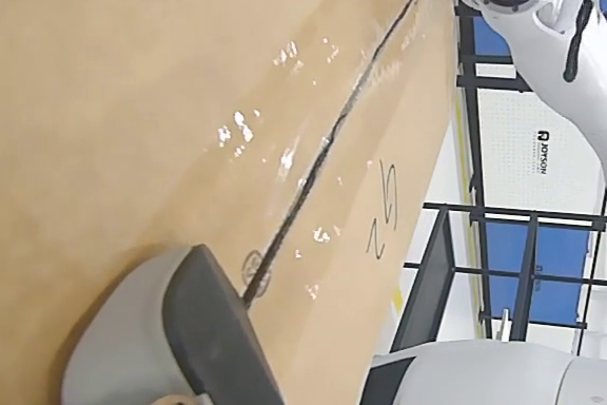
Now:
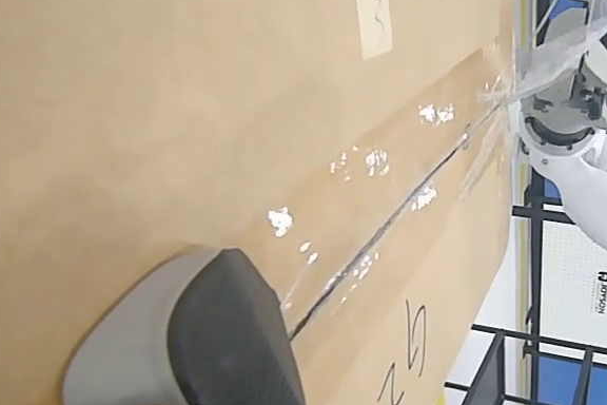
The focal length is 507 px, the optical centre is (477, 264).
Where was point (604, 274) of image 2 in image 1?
[543, 133]
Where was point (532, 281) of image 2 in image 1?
[472, 146]
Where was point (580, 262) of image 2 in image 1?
[518, 121]
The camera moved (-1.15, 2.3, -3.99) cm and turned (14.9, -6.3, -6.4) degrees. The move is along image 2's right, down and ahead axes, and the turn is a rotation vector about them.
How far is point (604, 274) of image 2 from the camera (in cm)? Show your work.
Match in image 1: (543, 133)
Lens distortion: small
With the camera's turn undone = (543, 133) rotated by (-14.9, 6.3, 6.4) degrees = (605, 277)
Parallax in y = 277 - 274 = 3 px, too small to triangulate
Depth by eye: about 354.8 cm
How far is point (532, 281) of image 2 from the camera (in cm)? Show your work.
Match in image 1: (472, 146)
Lens distortion: small
With the camera's turn undone = (472, 146) rotated by (-14.9, 6.3, 6.4) degrees = (533, 283)
Parallax in y = 283 - 281 = 2 px, too small to triangulate
Depth by eye: about 373.3 cm
